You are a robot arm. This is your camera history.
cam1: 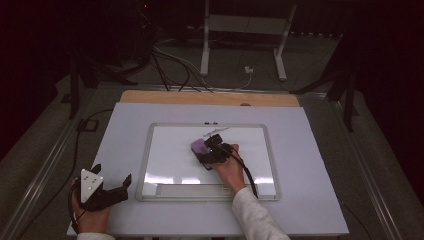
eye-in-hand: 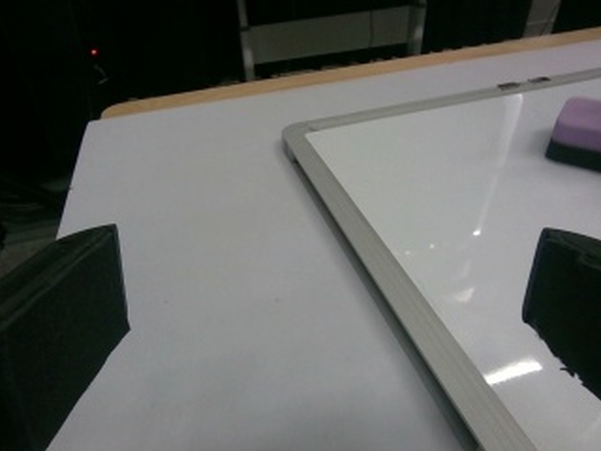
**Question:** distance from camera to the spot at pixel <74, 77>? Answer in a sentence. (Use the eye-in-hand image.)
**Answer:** The scene depth at the spot at pixel <74, 77> is 948 millimeters.

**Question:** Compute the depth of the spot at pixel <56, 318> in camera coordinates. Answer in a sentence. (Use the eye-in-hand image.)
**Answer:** Looking through the camera, the spot at pixel <56, 318> is about 65 millimeters away.

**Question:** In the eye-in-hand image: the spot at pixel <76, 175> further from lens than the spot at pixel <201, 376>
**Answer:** Yes

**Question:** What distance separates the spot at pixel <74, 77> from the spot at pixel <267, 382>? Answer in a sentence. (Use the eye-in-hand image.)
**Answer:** A straight line from the spot at pixel <74, 77> to the spot at pixel <267, 382> would be 1032 millimeters long.

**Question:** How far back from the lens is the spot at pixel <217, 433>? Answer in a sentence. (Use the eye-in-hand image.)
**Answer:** Looking through the camera, the spot at pixel <217, 433> is about 155 millimeters away.

